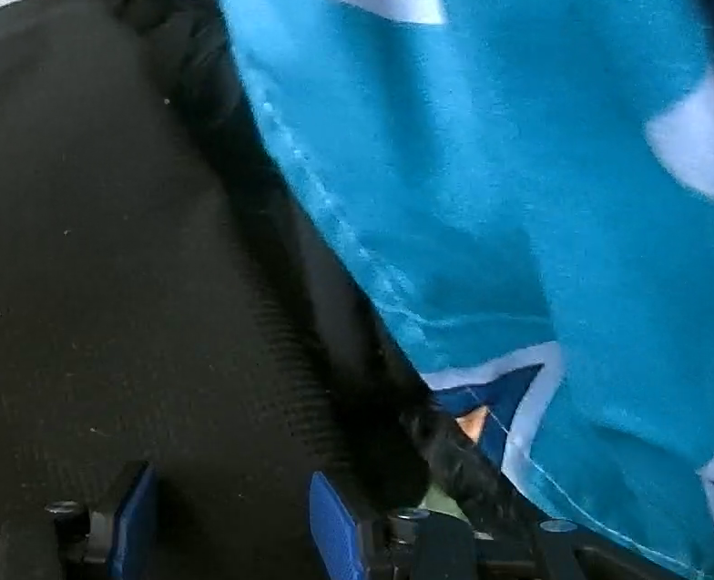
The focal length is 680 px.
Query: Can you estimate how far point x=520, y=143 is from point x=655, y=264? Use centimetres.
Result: 3 centimetres
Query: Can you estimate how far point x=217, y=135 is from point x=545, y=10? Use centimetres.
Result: 19 centimetres
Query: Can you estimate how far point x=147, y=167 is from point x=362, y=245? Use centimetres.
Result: 10 centimetres
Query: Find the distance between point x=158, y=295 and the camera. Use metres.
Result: 0.21 metres
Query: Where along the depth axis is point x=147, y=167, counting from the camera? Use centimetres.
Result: 23 centimetres
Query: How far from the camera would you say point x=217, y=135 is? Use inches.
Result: 11 inches
